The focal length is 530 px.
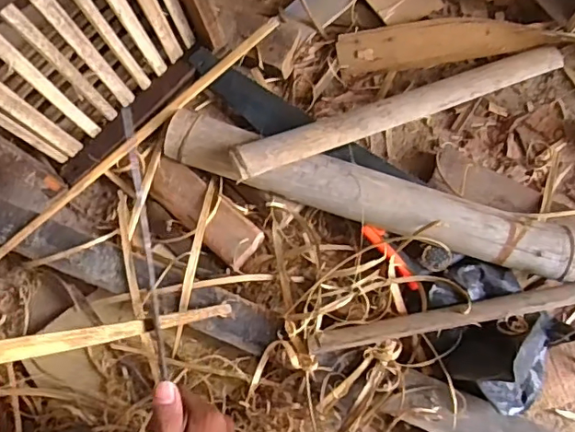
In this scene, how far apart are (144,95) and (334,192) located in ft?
0.902

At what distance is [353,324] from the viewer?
2.048 ft

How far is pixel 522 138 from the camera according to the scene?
0.722 meters

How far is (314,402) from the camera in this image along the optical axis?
2.019ft

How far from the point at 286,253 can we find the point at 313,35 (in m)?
0.314

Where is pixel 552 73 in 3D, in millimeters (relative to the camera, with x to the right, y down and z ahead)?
(378, -203, 749)

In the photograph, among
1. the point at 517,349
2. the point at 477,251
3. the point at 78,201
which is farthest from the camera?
the point at 78,201

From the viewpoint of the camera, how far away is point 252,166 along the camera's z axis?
626mm

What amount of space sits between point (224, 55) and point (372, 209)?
0.279 metres

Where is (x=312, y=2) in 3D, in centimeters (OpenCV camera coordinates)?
(3.6, -30.8, 75.7)

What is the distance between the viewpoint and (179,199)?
2.214 ft

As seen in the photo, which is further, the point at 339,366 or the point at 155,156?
the point at 155,156

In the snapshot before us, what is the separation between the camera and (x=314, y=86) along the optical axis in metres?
0.740

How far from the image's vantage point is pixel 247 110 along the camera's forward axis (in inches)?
27.16

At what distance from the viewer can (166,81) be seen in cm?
68.8

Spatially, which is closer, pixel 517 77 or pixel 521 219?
pixel 521 219

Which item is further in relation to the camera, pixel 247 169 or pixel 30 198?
pixel 30 198

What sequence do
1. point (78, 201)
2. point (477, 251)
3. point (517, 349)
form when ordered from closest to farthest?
point (517, 349)
point (477, 251)
point (78, 201)

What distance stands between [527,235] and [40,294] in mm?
609

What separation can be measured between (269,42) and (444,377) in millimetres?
470

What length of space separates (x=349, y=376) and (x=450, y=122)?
368 mm

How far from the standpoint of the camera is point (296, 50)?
0.733m

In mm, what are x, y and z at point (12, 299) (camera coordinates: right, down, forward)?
(-354, 107, 698)
